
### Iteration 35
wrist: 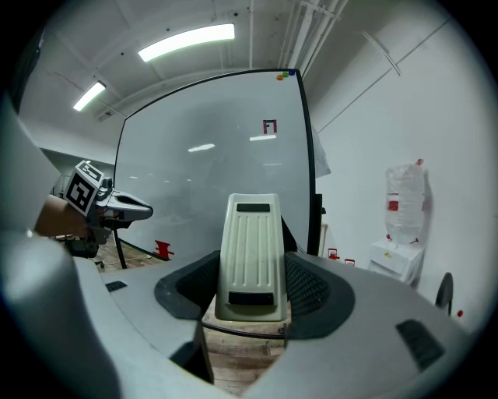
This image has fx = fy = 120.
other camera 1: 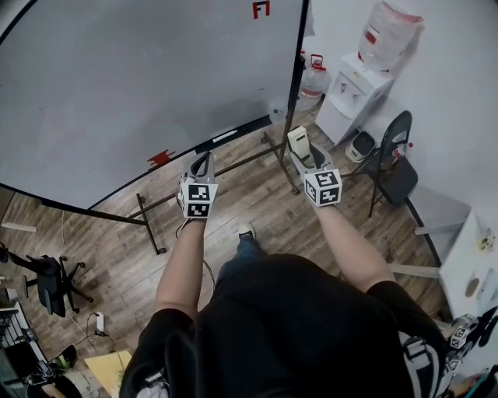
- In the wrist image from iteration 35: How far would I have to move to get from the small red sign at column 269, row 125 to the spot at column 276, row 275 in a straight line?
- 45.0 cm

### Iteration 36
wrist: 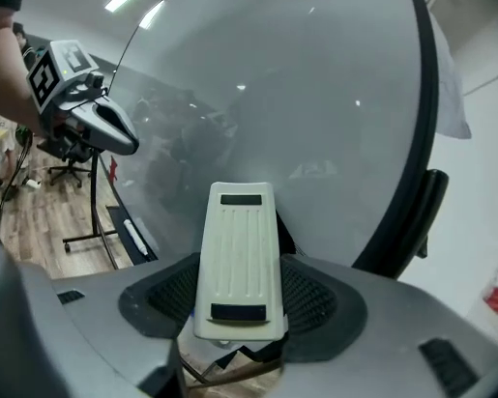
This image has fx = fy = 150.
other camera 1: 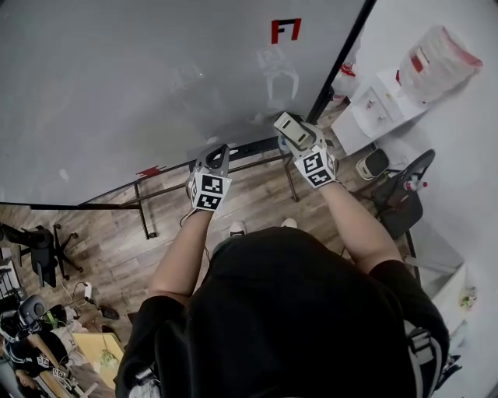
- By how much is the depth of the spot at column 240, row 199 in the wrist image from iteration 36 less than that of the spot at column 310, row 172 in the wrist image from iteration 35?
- 26.5 cm
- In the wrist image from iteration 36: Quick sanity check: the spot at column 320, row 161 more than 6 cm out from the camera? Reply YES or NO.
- YES
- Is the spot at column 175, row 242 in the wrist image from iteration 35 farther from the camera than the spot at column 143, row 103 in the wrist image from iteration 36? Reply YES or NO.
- YES
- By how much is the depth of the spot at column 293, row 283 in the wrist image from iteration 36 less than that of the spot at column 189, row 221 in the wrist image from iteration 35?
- 36.6 cm
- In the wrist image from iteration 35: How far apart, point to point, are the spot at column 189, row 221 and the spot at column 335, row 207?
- 155.0 cm
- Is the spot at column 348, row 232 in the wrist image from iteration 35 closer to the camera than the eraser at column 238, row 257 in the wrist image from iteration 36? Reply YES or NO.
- NO
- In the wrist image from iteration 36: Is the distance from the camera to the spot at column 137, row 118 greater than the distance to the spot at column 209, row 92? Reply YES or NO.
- YES
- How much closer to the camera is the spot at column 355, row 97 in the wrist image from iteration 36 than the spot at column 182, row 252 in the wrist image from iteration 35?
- 34.8 cm
